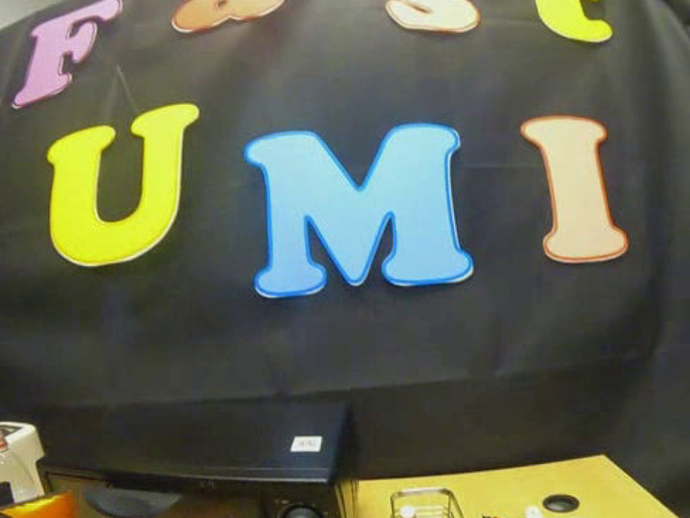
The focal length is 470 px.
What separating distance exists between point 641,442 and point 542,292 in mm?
375

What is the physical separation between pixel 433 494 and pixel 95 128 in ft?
2.999

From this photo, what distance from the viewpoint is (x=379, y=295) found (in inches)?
27.84

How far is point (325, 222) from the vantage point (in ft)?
2.373

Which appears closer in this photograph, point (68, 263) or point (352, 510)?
point (352, 510)

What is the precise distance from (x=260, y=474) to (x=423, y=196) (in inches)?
21.18

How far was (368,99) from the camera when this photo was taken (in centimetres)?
75.7

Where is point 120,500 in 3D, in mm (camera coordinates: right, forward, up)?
(-221, 337, -249)

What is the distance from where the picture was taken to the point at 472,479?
621 mm

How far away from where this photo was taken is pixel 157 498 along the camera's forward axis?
13.30 inches

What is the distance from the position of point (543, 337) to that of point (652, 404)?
0.269 meters

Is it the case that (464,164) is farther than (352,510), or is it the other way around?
(464,164)

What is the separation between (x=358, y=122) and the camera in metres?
0.751

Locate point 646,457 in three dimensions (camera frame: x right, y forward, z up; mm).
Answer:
(563, 622, -384)

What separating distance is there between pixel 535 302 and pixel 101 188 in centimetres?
79.8

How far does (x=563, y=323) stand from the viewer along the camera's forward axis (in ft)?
2.232

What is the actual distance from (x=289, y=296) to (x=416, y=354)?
0.747 ft

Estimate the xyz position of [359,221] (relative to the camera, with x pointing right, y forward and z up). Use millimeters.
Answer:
(23, 721, 68)

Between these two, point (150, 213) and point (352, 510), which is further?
point (150, 213)

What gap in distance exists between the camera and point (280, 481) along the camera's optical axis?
1.097 feet

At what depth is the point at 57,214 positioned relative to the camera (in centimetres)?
74.5
